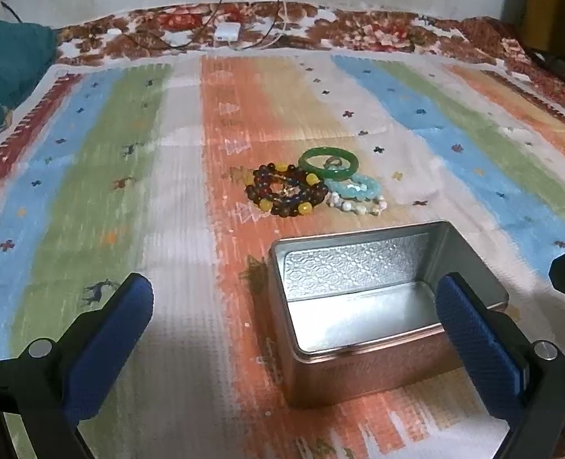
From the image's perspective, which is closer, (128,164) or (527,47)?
(128,164)

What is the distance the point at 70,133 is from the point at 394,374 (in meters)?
0.541

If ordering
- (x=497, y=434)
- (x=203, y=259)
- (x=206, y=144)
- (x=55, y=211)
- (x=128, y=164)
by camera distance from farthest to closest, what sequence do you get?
(x=206, y=144), (x=128, y=164), (x=55, y=211), (x=203, y=259), (x=497, y=434)

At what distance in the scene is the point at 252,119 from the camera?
1.670ft

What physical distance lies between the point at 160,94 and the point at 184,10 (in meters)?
0.571

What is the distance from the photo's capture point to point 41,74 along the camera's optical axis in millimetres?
628

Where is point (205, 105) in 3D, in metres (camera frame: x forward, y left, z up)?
(0.539, 0.130, 0.202)

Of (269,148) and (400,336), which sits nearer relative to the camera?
(400,336)

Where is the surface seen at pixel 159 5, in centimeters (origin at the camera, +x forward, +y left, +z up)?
(91.1, 41.5, 71.1)

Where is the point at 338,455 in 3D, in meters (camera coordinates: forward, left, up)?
(0.179, -0.032, -0.140)

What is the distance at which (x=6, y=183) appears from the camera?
0.360 meters

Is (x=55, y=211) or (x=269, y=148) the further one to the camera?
(x=269, y=148)

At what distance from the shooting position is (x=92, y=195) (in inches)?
13.98

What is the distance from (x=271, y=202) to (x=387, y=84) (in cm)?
47.4

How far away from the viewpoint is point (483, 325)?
0.260 feet

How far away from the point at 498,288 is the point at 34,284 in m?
0.367

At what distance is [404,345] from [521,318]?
0.155 meters

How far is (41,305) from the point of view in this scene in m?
0.239

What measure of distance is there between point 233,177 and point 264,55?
50.5 cm

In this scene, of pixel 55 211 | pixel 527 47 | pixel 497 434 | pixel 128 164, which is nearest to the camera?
pixel 497 434

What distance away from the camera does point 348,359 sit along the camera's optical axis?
0.171m

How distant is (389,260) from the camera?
262 millimetres

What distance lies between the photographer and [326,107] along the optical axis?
1.832ft
